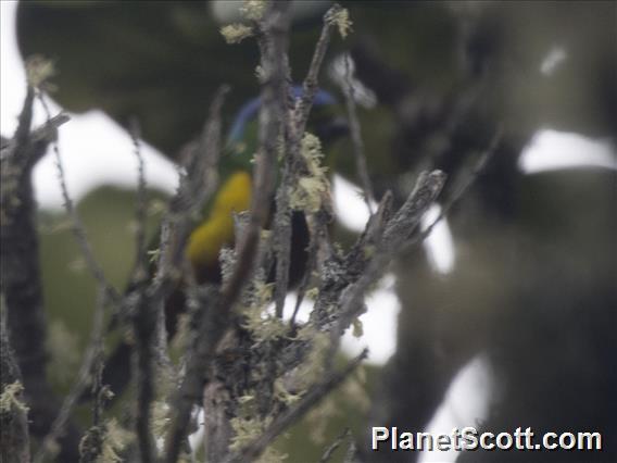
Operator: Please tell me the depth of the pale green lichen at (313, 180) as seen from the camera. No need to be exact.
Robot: 0.53 m
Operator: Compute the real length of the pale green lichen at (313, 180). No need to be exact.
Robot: 0.02 m
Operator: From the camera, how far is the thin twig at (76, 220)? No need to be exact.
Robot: 0.52 m
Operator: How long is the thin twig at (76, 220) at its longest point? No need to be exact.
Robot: 0.07 m
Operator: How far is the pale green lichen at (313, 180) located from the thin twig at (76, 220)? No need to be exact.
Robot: 0.07 m
